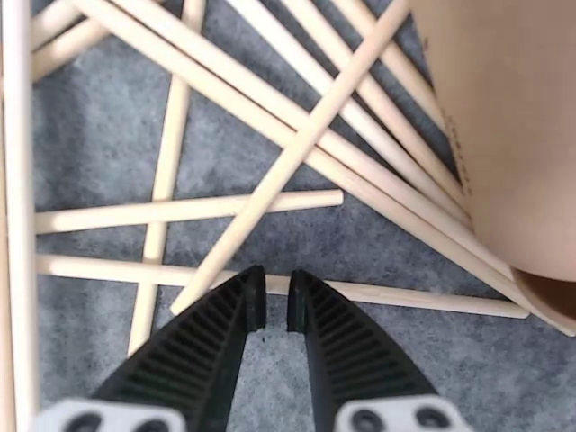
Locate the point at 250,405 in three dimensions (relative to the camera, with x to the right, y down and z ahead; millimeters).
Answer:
(-16, 63, 136)

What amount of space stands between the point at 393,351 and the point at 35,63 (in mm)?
117

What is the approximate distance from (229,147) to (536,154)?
0.078 metres

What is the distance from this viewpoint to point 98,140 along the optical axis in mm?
116

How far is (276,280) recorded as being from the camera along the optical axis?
0.420ft

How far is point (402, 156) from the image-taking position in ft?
0.398

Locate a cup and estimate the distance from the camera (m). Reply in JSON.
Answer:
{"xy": [514, 136], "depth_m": 0.082}

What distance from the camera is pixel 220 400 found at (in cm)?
8.8

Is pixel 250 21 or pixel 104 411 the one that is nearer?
pixel 104 411

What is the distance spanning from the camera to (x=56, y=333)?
0.125 m

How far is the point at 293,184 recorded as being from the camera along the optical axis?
125mm

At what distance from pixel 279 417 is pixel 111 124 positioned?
0.108 m

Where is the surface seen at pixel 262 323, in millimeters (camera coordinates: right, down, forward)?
(-10, 31, 117)

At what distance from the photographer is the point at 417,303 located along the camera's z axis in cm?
13.3

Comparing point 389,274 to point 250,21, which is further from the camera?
point 389,274

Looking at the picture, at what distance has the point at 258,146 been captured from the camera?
121mm

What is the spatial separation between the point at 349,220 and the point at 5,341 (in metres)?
0.105

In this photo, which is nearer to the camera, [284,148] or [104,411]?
[104,411]

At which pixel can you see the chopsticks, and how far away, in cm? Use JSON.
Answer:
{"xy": [298, 154], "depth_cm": 11.5}
